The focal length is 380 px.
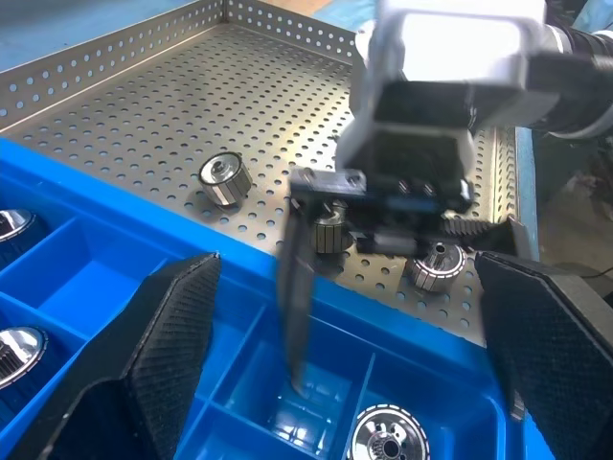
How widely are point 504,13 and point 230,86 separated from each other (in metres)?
0.34

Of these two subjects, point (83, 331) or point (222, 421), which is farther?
point (83, 331)

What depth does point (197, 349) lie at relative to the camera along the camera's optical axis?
0.281 ft

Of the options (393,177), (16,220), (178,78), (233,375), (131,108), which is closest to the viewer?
(393,177)

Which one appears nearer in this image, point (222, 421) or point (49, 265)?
point (222, 421)

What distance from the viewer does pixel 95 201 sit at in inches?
7.36

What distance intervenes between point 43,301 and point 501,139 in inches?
17.47

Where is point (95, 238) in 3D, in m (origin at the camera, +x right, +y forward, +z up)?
(-0.117, 0.203, -0.002)

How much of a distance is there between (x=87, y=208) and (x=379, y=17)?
167 mm

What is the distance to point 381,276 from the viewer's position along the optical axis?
26.1 centimetres

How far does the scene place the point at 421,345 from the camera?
16.2cm

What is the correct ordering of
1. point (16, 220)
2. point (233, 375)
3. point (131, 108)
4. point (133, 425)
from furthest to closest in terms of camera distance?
point (131, 108), point (16, 220), point (233, 375), point (133, 425)

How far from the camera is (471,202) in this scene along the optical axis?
15.2cm

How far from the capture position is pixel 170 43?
43.6 cm

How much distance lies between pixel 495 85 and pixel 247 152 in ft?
0.81

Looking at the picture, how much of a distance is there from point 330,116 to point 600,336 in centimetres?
36.7

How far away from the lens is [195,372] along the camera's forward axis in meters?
0.08

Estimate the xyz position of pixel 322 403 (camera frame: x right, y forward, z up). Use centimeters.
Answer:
(0.7, 18.6, -8.5)

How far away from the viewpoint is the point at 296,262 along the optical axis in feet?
0.48

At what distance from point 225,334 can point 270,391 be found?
3.8 centimetres

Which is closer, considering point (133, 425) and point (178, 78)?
point (133, 425)

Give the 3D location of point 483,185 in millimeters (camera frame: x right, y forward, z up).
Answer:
(171, 366, 48)

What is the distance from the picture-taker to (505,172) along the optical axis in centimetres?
35.8
